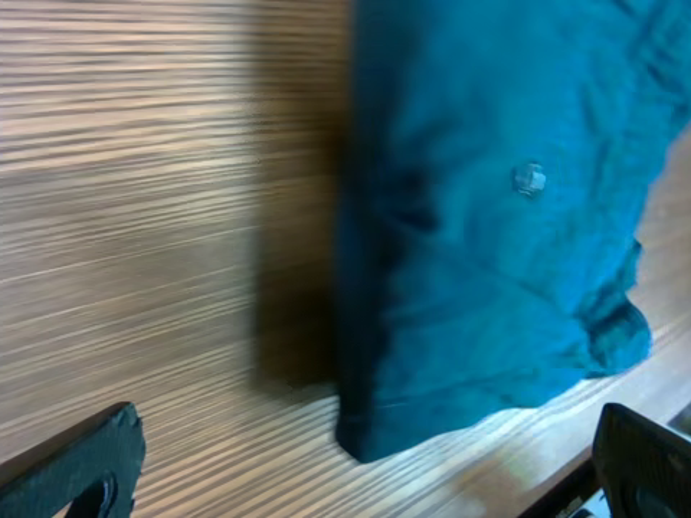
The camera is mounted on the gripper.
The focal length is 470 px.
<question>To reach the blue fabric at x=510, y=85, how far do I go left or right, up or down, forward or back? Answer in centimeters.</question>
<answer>5.2 cm to the right / 5.4 cm up / 11.4 cm forward.</answer>
